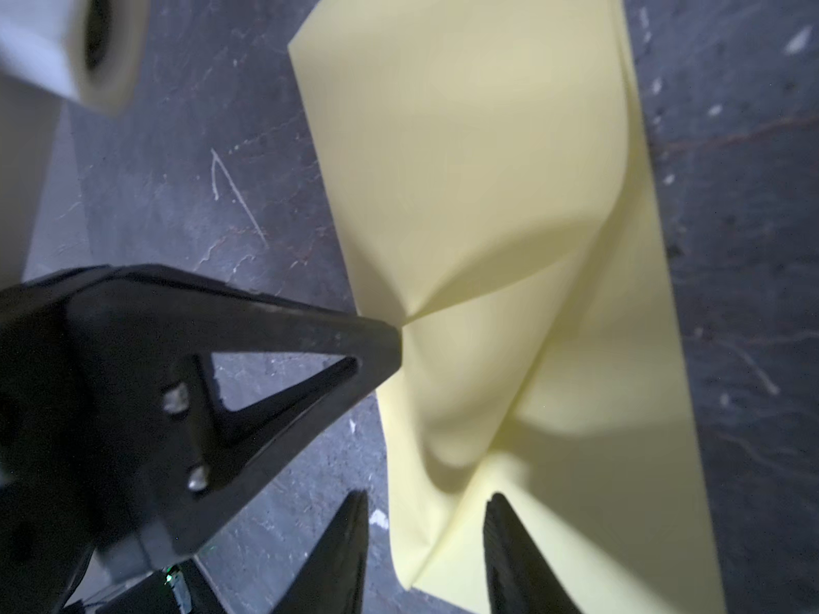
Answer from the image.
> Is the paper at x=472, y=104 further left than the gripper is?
no
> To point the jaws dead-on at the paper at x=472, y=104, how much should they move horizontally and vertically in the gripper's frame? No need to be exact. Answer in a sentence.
To line the gripper up with the paper at x=472, y=104 in its own frame, it should move 1cm to the right and 9cm up.
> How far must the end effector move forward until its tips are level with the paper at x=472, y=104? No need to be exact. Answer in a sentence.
The gripper's remaining advance to be level with the paper at x=472, y=104 is 4cm.
